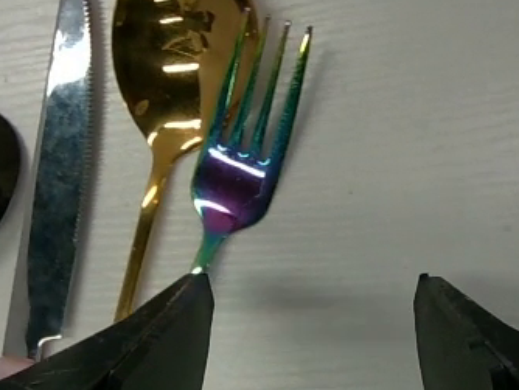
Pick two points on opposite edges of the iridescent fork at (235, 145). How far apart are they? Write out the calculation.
True span ~ 2.2 cm
Opposite edges: (206, 137), (282, 159)
Span in pixels = sqrt((282 - 206)**2 + (159 - 137)**2) = 79 px
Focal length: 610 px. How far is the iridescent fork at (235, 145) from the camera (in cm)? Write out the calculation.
Distance = focal length * true span / span in pixels = 610 * 2.2 / 79 = 17.0 cm
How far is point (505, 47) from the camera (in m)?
0.162
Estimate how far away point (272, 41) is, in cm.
16.9
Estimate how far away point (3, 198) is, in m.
0.176
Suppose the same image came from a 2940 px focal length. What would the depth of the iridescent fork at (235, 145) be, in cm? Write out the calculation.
Distance = focal length * true span / span in pixels = 2940 * 2.2 / 79 = 81.9 cm
